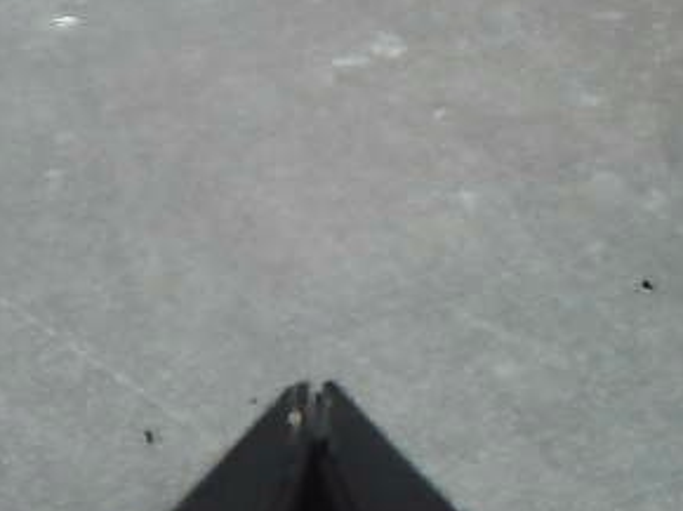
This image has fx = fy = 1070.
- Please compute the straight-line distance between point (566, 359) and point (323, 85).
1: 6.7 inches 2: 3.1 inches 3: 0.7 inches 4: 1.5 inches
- 1
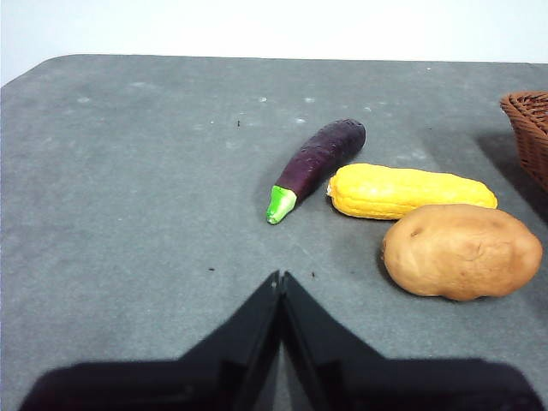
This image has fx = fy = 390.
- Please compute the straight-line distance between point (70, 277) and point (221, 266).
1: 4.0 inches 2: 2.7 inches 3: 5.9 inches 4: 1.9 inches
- 1
